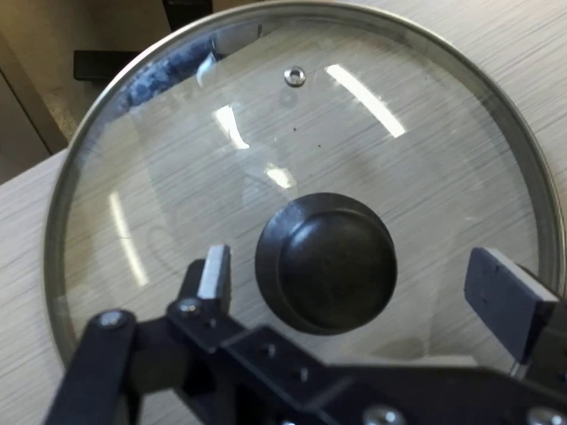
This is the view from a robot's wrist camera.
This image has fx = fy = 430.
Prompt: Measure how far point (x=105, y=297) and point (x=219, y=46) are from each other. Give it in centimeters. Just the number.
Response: 13.5

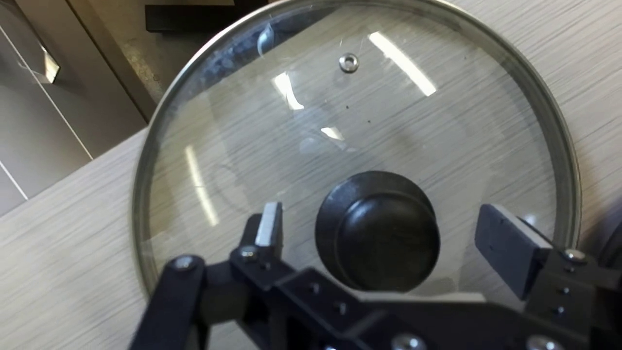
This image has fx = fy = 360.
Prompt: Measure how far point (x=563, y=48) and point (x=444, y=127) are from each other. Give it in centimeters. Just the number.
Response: 8.5

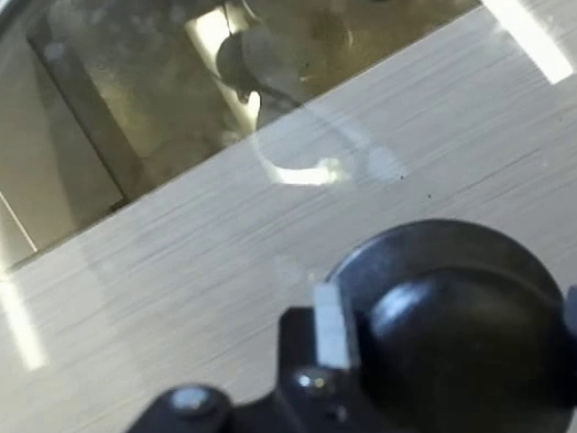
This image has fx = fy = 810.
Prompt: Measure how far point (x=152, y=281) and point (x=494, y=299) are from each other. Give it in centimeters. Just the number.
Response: 23.8

